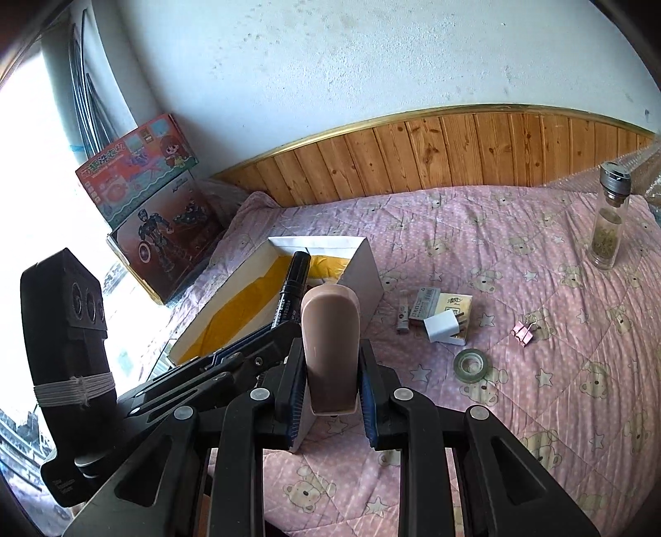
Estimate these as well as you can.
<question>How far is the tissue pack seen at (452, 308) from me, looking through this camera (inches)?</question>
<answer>I'd estimate 13 inches.</answer>
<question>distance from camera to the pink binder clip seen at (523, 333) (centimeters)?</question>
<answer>27 centimeters or so.</answer>
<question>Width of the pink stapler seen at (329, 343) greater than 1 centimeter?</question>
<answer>yes</answer>
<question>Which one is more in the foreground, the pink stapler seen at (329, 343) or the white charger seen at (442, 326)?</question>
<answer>the pink stapler</answer>
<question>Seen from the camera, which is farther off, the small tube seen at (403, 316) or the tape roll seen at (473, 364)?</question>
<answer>The small tube is the farther one.</answer>
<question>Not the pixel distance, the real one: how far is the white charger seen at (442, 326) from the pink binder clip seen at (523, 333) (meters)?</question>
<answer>My estimate is 0.12 meters.</answer>
